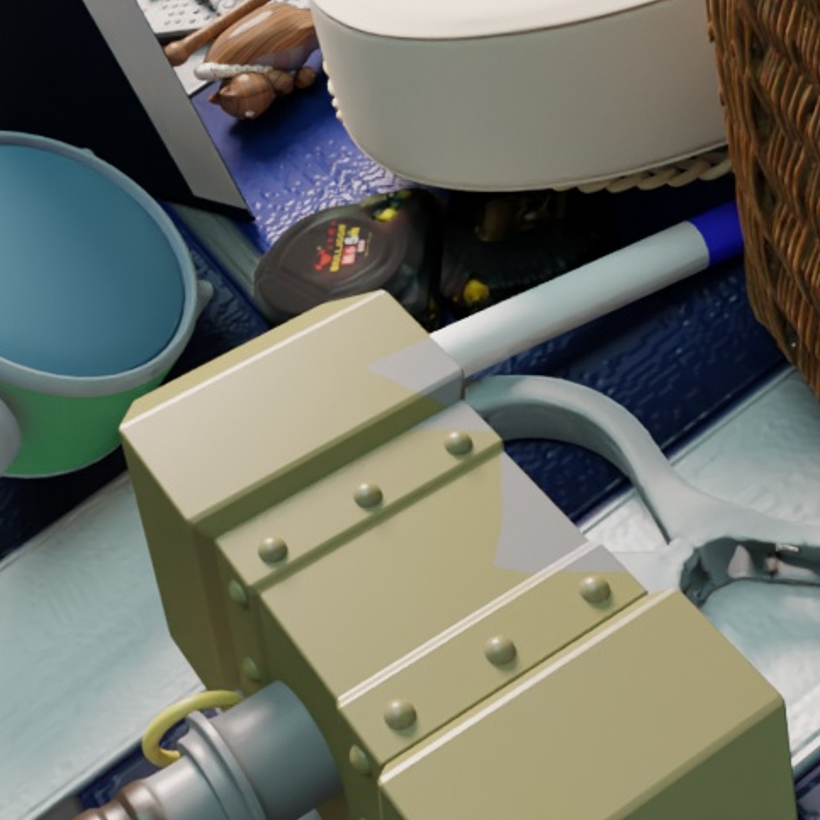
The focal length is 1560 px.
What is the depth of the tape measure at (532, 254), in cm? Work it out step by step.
Opposite edges: (441, 236), (615, 236)
True size across the line of sight ≈ 6.4 cm
Apparent size = 615 - 441 = 174 px
Distance from the camera = focal length * true size / apparent size = 1560 * 6.4 / 174 = 57.4 cm
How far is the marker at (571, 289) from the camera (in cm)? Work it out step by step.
Opposite edges: (448, 356), (741, 224)
True size across the line of sight ≈ 11.1 cm
Apparent size = sqrt((741 - 448)^2 + (356 - 224)^2) = 321 px
Distance from the camera = focal length * true size / apparent size = 1560 * 11.1 / 321 = 53.9 cm
